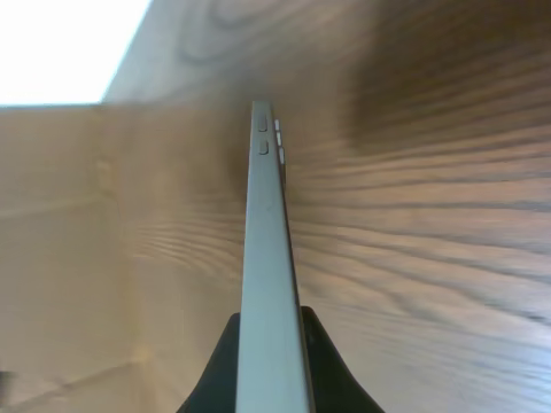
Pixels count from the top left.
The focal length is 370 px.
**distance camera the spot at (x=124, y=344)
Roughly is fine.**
0.85 m

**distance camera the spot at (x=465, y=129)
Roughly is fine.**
0.17 m

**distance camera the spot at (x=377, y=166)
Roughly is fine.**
0.22 m

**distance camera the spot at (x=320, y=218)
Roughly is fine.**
0.27 m

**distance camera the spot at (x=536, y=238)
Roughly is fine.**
0.16 m

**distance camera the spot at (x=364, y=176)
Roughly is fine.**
0.23 m

